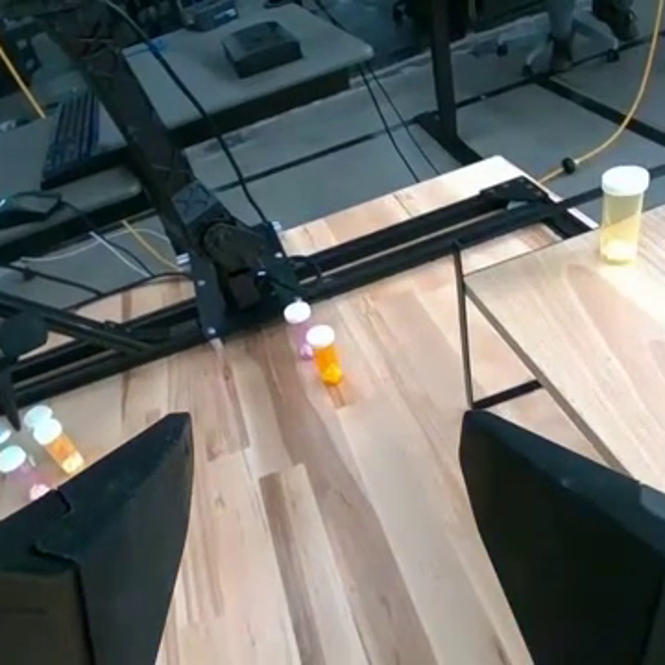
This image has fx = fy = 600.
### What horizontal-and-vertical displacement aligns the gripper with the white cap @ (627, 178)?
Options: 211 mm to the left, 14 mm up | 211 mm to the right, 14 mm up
211 mm to the right, 14 mm up

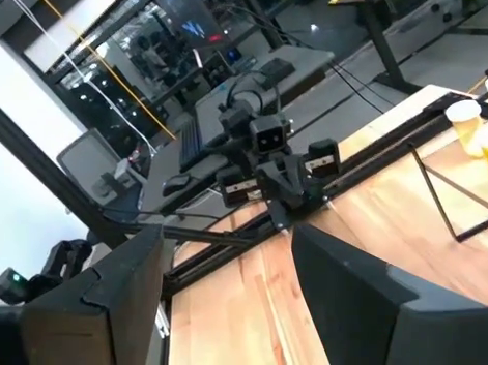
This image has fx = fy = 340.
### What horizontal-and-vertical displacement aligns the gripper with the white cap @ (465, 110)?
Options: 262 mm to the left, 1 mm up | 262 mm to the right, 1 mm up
262 mm to the right, 1 mm up

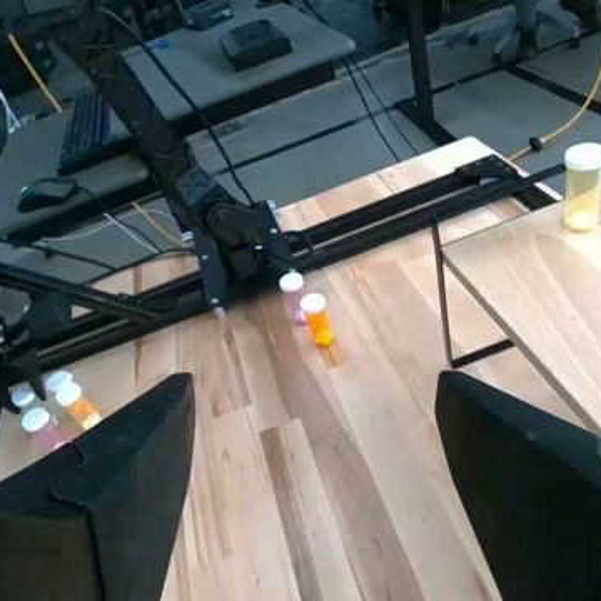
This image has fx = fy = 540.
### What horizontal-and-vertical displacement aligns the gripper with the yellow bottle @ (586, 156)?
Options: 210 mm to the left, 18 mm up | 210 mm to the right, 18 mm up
210 mm to the right, 18 mm up

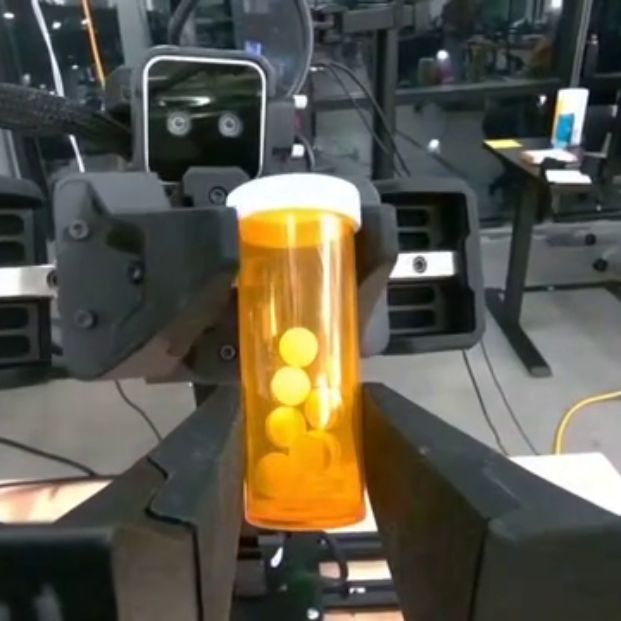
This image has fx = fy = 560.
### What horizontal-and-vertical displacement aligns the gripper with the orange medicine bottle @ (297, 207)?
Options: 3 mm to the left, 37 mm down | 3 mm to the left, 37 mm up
3 mm to the left, 37 mm up

